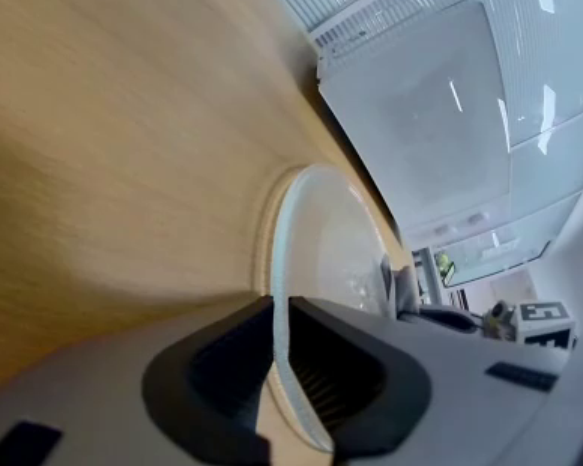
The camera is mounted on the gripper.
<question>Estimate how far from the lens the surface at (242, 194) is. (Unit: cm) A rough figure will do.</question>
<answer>13 centimetres, roughly.</answer>
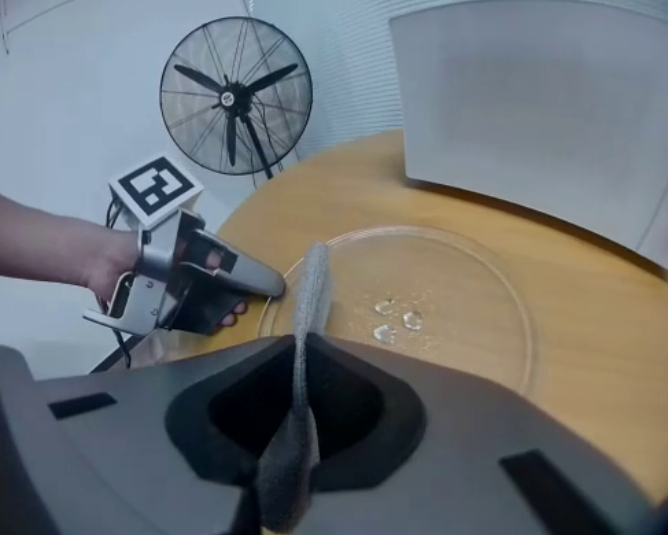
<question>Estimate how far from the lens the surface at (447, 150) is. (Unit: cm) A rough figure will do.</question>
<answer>25 centimetres, roughly.</answer>
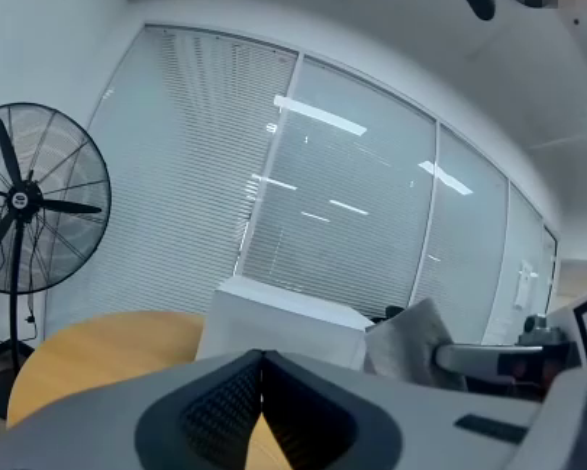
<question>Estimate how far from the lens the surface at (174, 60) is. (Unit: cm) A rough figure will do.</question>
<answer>99 centimetres, roughly.</answer>
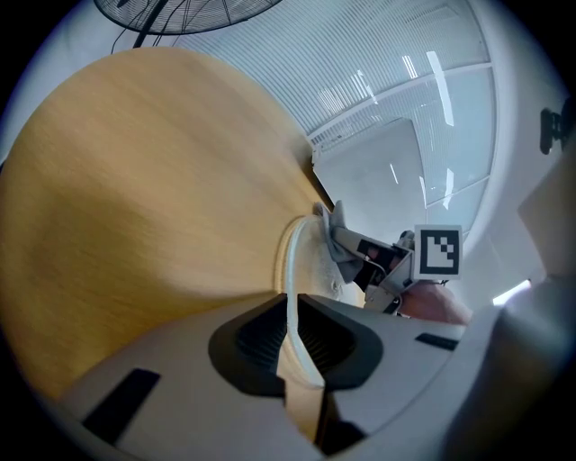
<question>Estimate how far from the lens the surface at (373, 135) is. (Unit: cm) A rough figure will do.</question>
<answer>21 centimetres, roughly.</answer>
